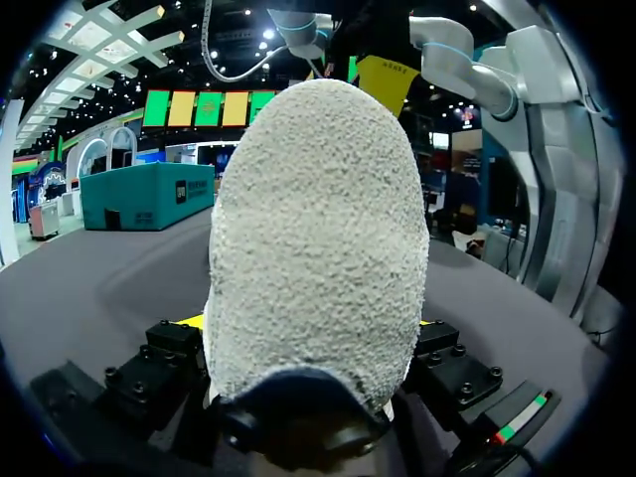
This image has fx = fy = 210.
In this image, is pixel [135, 312] over 10cm away from the camera? True or false? true
Report the depth value at pixel [275, 334]. 4.8cm
How far does the camera sit from pixel [433, 341]? 6.4cm
Can you tell if pixel [412, 134] is closer to the camera than pixel [427, 312]? True or false? false
What's the distance from my viewpoint to pixel [377, 164]? 5.3cm
Quick one: depth of pixel [164, 164]? 33.9cm
